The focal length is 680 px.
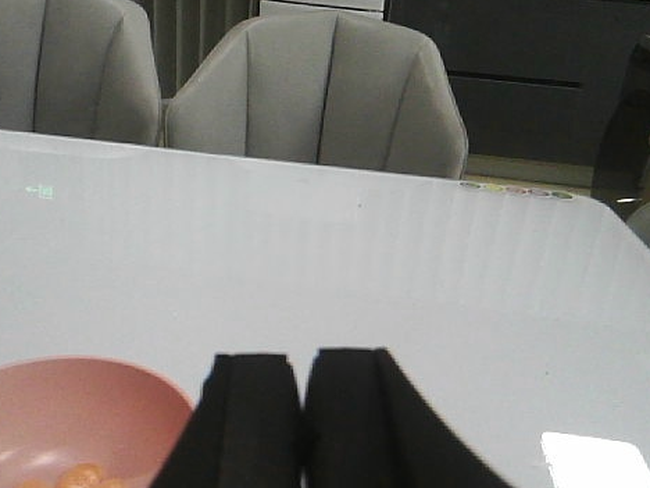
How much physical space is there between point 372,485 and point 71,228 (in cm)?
60.2

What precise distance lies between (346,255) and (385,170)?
0.50m

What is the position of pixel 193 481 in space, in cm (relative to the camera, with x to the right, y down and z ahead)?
(-1.5, 2.8, 8.0)

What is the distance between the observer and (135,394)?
355 millimetres

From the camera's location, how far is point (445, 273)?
63.6cm

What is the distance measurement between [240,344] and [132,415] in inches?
5.53

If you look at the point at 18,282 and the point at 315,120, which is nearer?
the point at 18,282

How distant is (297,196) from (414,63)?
440mm

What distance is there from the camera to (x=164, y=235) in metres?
0.64

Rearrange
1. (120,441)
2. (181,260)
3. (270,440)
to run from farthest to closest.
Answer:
(181,260)
(120,441)
(270,440)

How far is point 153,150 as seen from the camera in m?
0.88

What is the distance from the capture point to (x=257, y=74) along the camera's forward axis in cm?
113.2

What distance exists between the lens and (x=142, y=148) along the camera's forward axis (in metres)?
0.88

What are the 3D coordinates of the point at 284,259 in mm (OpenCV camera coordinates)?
(-37, 14, 623)

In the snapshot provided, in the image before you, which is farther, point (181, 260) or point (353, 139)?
point (353, 139)

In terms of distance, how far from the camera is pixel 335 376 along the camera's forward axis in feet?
0.36

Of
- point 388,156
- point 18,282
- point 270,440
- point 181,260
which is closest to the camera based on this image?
point 270,440

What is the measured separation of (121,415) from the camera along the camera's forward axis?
0.36 meters

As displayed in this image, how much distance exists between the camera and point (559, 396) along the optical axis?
1.573ft

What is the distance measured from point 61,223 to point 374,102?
24.52 inches

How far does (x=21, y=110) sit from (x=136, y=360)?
2.854ft

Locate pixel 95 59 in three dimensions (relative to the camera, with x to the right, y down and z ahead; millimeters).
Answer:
(-386, -310, 1122)

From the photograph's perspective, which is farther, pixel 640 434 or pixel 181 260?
pixel 181 260
